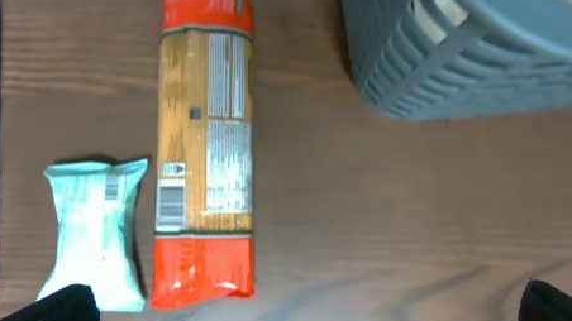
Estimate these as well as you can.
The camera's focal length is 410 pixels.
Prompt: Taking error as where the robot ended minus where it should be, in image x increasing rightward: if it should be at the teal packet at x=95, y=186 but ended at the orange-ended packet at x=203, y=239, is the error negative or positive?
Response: positive

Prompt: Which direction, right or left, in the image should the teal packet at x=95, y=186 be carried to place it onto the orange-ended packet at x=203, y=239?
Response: right

